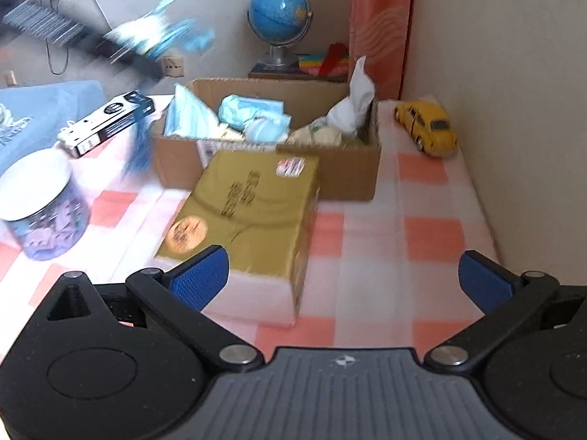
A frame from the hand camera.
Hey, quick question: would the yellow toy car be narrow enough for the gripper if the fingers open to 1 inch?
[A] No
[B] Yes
[A] No
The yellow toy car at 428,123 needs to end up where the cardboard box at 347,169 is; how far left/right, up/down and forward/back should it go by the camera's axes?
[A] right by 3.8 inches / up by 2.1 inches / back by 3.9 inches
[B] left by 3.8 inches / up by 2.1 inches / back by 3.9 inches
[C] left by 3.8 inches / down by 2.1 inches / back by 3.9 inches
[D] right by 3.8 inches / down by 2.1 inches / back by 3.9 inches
[C] left by 3.8 inches / down by 2.1 inches / back by 3.9 inches
